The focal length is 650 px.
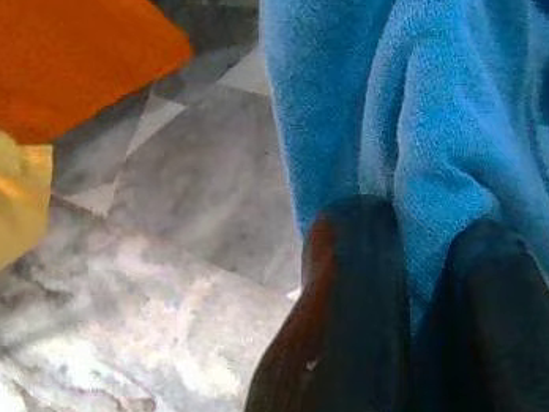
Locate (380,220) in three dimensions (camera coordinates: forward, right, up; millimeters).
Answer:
(82, 14, -2)

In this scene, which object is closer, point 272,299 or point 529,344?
point 529,344

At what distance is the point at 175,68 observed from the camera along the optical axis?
3.632ft

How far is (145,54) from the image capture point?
1072 mm

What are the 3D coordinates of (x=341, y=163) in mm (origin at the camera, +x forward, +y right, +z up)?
(111, 12, 7)

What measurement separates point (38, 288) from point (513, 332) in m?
1.167

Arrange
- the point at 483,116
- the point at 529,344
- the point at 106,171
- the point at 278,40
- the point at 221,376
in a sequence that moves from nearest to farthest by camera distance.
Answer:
the point at 529,344 < the point at 483,116 < the point at 278,40 < the point at 221,376 < the point at 106,171

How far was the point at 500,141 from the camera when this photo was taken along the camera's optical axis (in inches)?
3.50

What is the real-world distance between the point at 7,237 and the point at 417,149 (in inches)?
34.38

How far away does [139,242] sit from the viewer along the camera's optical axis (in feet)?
3.533

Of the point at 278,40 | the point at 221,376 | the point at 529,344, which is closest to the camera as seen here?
the point at 529,344

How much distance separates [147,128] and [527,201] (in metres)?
1.120

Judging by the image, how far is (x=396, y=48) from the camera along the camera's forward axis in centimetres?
9.2

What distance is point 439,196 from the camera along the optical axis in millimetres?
80

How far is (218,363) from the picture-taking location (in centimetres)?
91.9

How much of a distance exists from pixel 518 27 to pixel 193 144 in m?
1.022

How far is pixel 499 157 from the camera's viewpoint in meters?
0.087

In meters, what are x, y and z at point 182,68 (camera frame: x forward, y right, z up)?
(1.198, -0.166, 0.252)

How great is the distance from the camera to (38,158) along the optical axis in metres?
0.874

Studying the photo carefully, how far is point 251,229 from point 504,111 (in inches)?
34.99

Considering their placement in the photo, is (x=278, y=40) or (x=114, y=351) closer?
(x=278, y=40)

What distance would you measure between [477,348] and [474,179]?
2.7 cm

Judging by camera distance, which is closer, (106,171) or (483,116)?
(483,116)
